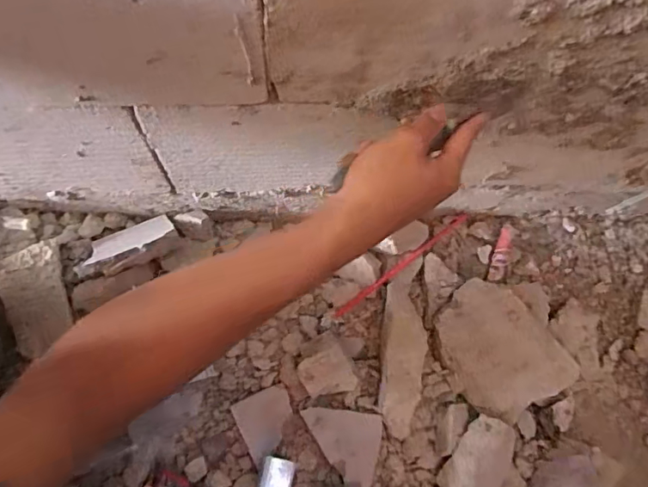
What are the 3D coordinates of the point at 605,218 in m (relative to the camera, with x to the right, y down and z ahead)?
(0.474, -0.041, 0.847)

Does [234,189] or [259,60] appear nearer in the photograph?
[259,60]

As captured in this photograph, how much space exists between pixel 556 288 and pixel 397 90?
1.739ft

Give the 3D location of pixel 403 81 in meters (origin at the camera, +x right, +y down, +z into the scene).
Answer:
(0.069, -0.141, 0.439)

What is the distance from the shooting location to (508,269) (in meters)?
0.818

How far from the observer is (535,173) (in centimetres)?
65.5

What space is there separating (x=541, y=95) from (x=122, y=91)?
0.379m

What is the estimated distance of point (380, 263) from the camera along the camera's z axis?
76.4 cm

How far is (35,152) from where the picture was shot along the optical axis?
0.528 metres

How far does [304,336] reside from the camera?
2.421 ft

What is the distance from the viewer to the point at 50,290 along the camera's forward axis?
25.53 inches

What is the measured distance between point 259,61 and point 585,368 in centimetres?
64.5

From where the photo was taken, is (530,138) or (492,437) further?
(492,437)

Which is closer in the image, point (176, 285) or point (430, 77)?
point (176, 285)

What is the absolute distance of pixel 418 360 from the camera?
0.681 m

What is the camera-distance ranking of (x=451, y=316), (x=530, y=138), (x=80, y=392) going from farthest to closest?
(x=451, y=316), (x=530, y=138), (x=80, y=392)

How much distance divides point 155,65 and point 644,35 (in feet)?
1.275

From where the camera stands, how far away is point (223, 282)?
34.6 cm

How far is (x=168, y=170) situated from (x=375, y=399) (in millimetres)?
423

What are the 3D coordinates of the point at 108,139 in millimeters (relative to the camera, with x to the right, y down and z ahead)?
(-218, -105, 508)

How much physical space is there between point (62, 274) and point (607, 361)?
81.7 centimetres

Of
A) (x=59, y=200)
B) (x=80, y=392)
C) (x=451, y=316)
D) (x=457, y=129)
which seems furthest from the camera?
(x=451, y=316)

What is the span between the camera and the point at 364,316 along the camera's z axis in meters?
0.765
